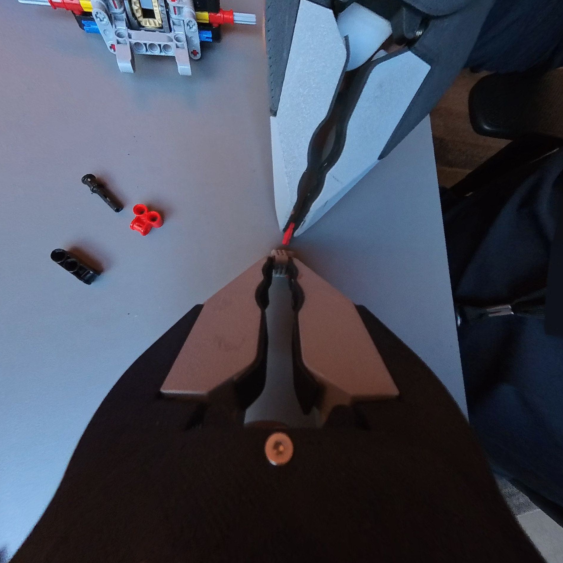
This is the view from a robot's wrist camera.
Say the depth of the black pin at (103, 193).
Roughly 137 mm from the viewpoint.
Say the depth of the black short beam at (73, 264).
Roughly 130 mm from the viewpoint.
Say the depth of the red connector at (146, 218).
Roughly 138 mm from the viewpoint.
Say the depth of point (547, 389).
Roughly 166 mm from the viewpoint.
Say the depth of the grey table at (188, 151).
Roughly 158 mm from the viewpoint.
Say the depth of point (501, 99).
Roughly 276 mm from the viewpoint.
